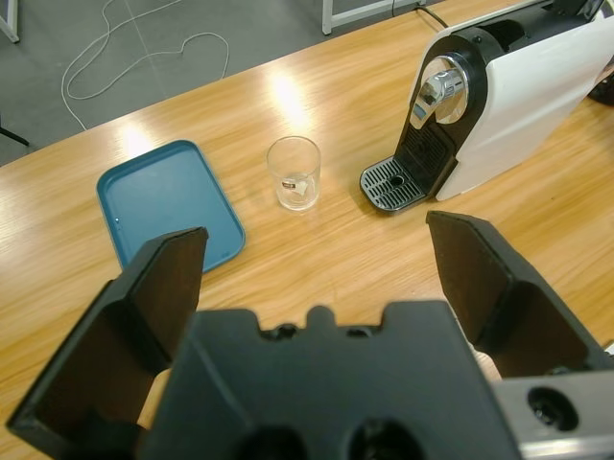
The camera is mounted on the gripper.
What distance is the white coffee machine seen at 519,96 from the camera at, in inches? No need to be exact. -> 11 in.
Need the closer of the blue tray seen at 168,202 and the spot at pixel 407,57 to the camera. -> The blue tray seen at 168,202.
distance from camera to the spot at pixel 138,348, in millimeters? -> 80 mm.
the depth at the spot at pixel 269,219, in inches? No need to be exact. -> 17 in.
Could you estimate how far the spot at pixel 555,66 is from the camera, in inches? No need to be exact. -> 11 in.
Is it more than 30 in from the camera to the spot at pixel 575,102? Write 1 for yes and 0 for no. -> 0
